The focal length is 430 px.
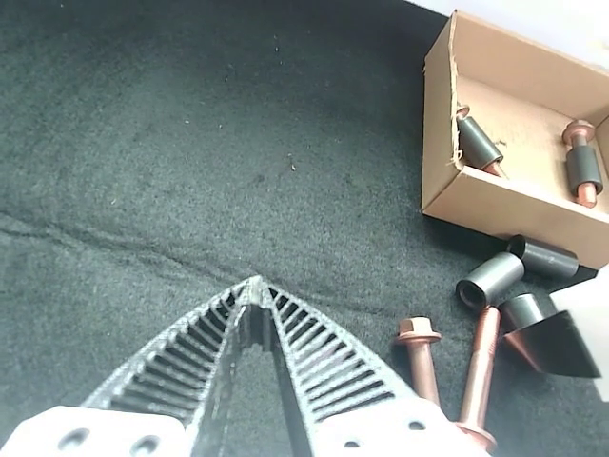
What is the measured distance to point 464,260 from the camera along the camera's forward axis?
23.2 cm

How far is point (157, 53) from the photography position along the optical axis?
24.5 cm

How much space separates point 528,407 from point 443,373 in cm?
4.3

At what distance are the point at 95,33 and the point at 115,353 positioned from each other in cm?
17.7

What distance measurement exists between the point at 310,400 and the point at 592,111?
35.3cm

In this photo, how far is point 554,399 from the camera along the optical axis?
0.666 ft

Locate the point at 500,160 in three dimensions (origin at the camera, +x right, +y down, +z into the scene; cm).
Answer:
(12.5, -3.8, 26.5)

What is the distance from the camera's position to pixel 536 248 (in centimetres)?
23.0

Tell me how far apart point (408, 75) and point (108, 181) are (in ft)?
0.707

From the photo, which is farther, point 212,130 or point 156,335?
point 212,130

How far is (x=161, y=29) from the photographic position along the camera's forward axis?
25.6cm

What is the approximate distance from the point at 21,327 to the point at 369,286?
142mm

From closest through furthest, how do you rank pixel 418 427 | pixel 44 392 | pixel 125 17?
pixel 418 427, pixel 44 392, pixel 125 17

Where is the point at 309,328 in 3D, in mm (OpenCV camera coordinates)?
(3, 26, 107)

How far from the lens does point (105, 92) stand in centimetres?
22.0

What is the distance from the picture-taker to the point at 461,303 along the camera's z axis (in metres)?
0.217

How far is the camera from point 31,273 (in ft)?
0.539

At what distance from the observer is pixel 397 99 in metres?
0.288

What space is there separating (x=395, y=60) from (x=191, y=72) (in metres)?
0.149

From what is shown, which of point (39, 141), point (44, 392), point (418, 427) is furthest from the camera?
point (39, 141)

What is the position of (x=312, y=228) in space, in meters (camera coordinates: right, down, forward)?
(0.008, 0.003, 0.214)

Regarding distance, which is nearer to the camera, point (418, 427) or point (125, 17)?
point (418, 427)

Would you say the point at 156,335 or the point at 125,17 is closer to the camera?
the point at 156,335
